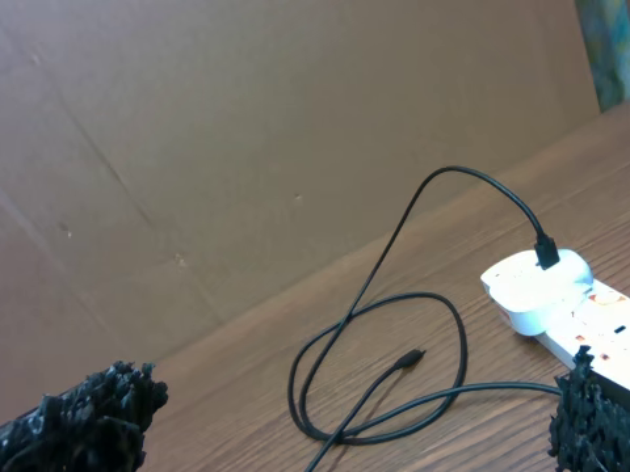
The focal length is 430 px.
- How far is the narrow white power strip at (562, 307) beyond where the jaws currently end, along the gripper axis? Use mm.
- ~181 mm.
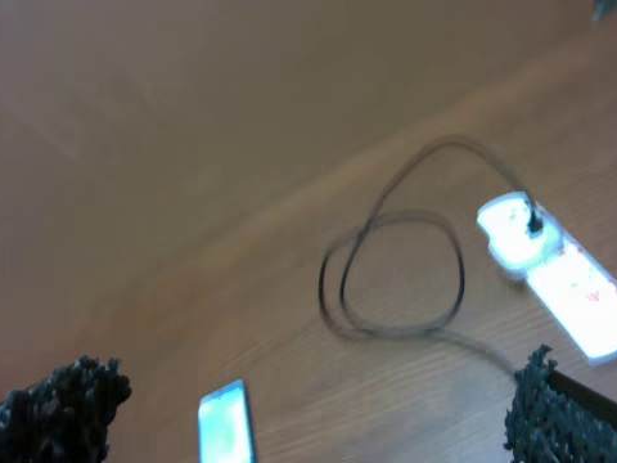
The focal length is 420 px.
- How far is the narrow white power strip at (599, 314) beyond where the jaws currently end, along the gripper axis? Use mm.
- ~254 mm.
